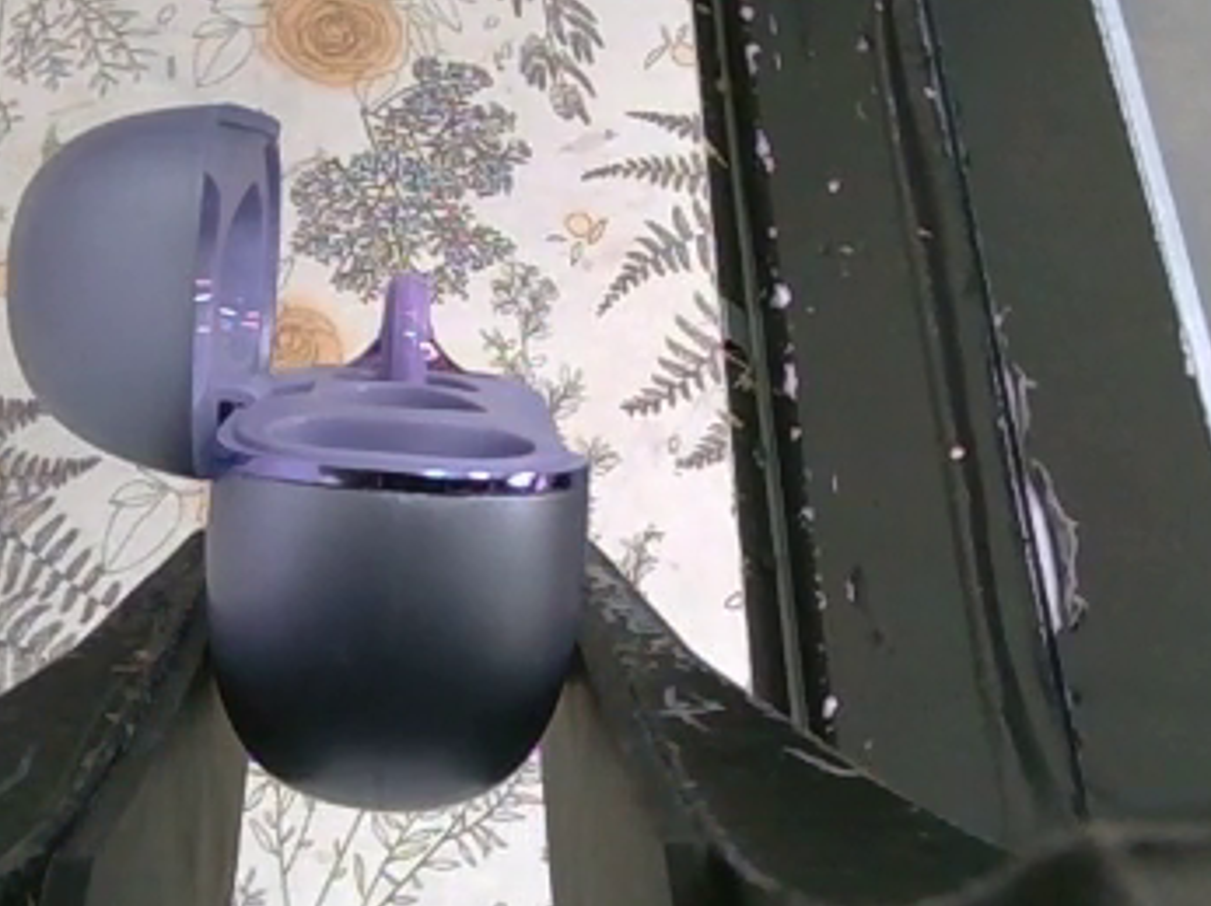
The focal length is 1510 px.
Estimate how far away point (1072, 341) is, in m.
0.41
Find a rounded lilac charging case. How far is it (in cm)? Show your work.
Pixel: (393, 550)
Edges: (126, 120), (514, 769)
Size in pixels = sqrt((514 - 126)**2 + (769 - 120)**2) = 756 px
Actual size ~ 5.3 cm
Depth = focal length * actual size / size in pixels = 1510 * 5.3 / 756 = 10.6 cm
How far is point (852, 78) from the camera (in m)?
0.45
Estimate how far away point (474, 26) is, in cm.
43.8
